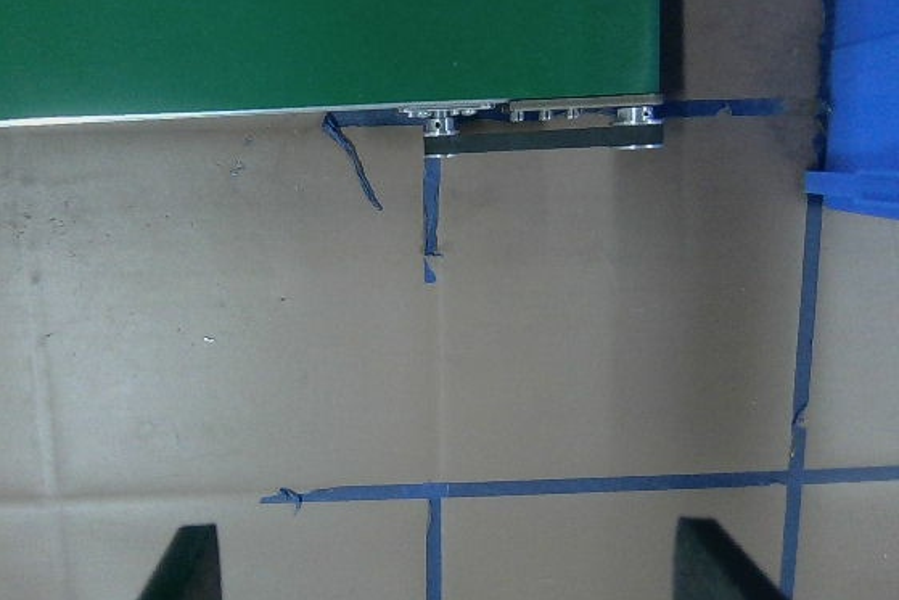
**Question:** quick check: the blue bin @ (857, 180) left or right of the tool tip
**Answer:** Hmm, right.

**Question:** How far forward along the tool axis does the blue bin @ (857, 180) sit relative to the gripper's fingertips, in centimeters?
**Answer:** The blue bin @ (857, 180) is 26.0 cm ahead.

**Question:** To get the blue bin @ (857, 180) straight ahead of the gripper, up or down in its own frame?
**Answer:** You'd move up.

